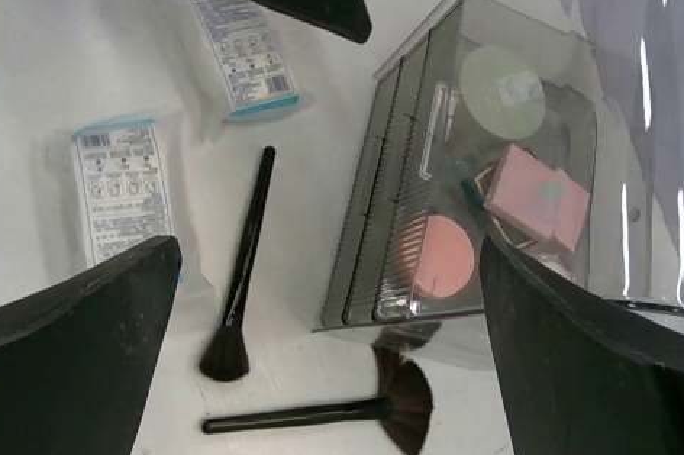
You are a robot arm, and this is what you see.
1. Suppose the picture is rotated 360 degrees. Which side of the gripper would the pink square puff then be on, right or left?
right
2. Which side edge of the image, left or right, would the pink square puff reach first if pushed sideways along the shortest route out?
right
